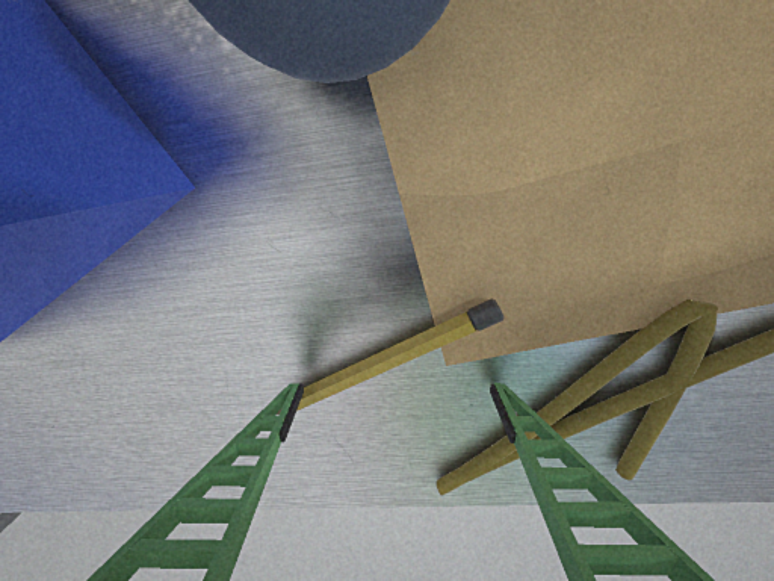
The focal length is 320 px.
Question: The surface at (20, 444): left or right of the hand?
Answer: From what I can see, left.

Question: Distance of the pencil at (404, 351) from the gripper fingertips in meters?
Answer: About 0.021 m straight-line.

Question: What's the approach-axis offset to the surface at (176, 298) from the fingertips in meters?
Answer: About 0.008 m.

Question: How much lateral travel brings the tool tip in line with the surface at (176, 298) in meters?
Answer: 0.087 m to the left to line up with the surface at (176, 298).

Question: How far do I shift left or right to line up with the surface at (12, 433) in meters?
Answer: That's 0.201 m to the left.

